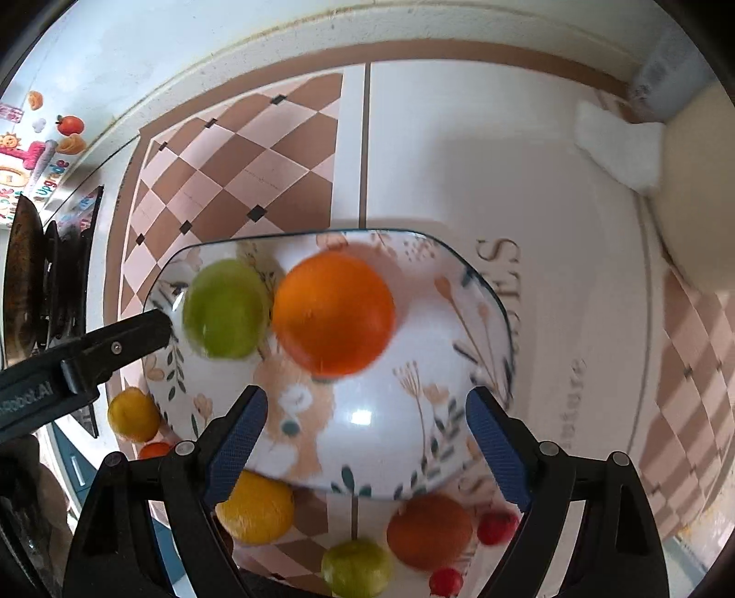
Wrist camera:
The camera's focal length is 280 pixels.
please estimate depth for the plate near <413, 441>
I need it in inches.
Approximately 6.3 in.

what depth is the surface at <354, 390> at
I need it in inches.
Approximately 6.8 in.

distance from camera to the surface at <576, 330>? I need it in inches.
Approximately 5.9 in.

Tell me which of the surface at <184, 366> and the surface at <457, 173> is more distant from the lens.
The surface at <184, 366>.

